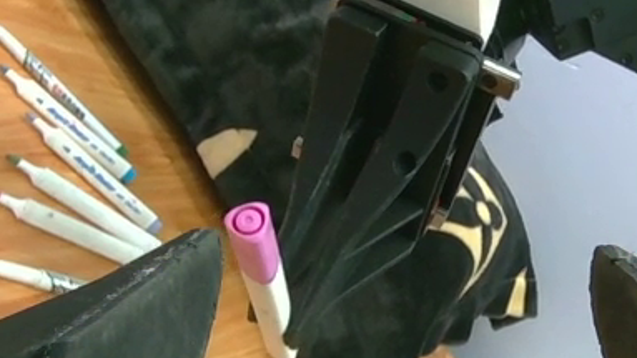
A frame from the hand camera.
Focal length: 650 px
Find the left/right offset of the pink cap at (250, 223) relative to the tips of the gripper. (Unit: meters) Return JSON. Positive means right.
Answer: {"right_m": -0.04}
